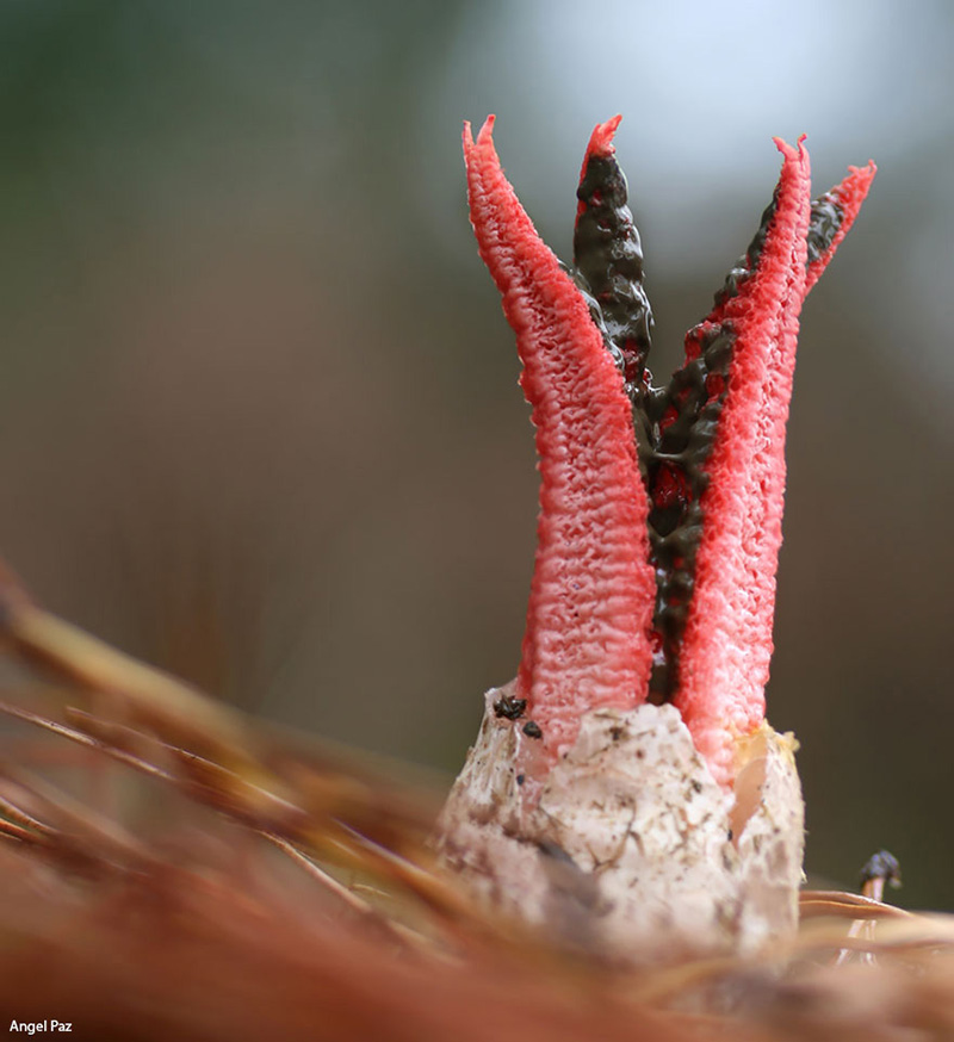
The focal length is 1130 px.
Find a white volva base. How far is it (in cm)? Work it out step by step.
Position in the image: (631, 835)
Edges: (445, 806), (799, 860)
Span in pixels = sqrt((799 - 445)**2 + (860 - 806)**2) = 358 px
True span ~ 2.9 cm
Depth = focal length * true span / span in pixels = 1130 * 2.9 / 358 = 9.2 cm
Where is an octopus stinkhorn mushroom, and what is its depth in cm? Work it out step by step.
Position in the image: (646, 587)
Edges: (617, 122), (629, 956)
Span in pixels = sqrt((629 - 617)**2 + (956 - 122)**2) = 834 px
True span ~ 7.2 cm
Depth = focal length * true span / span in pixels = 1130 * 7.2 / 834 = 9.8 cm
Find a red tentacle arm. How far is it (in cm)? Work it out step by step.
Position in the image: (747, 489)
Edges: (713, 770), (799, 146)
Span in pixels = sqrt((799 - 713)**2 + (770 - 146)**2) = 630 px
True span ~ 5.6 cm
Depth = focal length * true span / span in pixels = 1130 * 5.6 / 630 = 10.0 cm
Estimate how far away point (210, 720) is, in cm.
7.2
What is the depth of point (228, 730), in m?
0.073
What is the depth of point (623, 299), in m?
0.105
